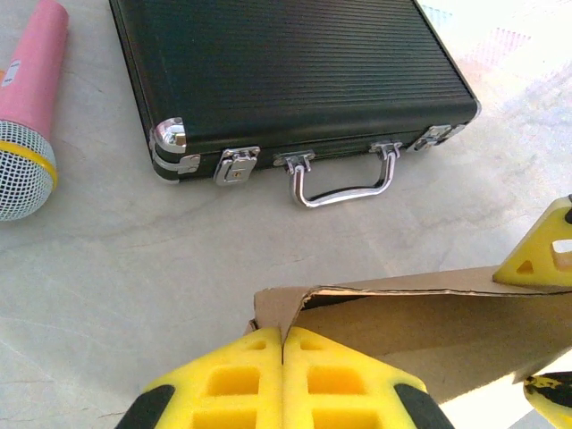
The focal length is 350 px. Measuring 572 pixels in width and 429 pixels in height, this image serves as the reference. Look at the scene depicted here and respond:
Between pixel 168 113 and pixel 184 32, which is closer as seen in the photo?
pixel 168 113

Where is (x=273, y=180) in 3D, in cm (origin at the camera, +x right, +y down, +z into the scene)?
(-0.7, -2.9, 29.0)

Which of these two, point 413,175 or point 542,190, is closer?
point 413,175

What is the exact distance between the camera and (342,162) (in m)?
0.324

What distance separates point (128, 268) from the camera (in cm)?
22.5

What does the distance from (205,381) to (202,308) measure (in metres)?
0.171

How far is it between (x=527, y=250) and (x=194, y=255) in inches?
7.52

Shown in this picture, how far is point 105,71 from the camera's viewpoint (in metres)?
0.278

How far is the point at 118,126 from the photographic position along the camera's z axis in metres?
0.263

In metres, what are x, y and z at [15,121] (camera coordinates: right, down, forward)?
(-0.150, -0.054, 0.196)

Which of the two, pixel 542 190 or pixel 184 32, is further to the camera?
pixel 542 190

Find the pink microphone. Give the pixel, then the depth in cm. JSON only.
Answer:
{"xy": [27, 116], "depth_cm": 20.4}

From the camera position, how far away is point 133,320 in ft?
0.703

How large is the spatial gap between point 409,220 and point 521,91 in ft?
1.115

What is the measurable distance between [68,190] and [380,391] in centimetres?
23.8

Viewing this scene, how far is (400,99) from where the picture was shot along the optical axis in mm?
288

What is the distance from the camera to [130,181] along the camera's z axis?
24.9 centimetres

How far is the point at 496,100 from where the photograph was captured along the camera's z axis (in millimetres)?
466
